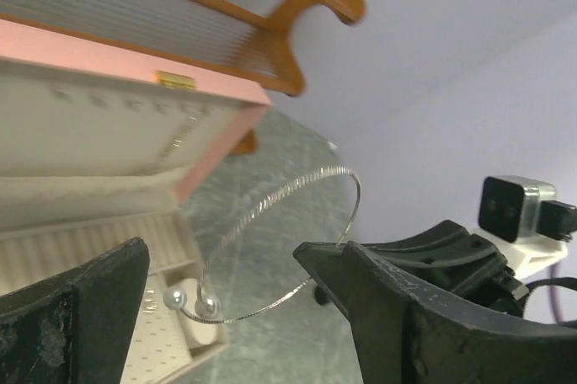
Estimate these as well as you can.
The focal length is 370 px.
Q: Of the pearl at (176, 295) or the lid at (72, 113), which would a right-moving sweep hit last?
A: the pearl
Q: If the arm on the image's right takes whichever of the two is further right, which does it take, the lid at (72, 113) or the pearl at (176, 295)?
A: the pearl
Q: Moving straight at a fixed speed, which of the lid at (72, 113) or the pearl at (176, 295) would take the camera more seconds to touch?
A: the pearl
